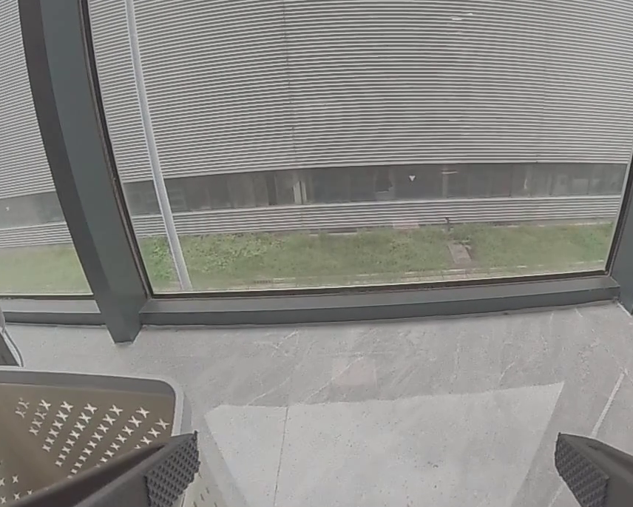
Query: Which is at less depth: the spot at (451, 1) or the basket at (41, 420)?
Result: the basket at (41, 420)
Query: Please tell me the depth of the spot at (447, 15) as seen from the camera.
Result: approximately 29.0 inches
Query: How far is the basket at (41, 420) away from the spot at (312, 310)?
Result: approximately 27.2 inches
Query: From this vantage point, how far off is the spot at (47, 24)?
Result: approximately 26.2 inches
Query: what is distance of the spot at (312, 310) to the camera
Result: approximately 40.9 inches
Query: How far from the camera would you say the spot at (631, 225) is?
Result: approximately 34.6 inches
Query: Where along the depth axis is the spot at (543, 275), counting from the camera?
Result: approximately 40.9 inches
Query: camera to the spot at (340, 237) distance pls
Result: approximately 40.1 inches
